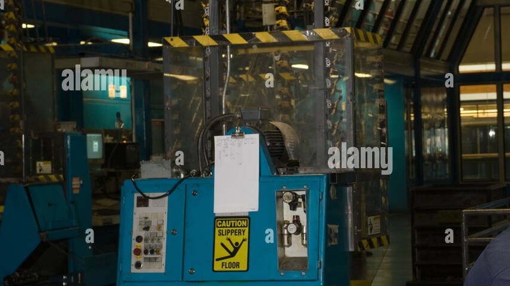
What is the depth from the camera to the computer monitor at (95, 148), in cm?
1179.7
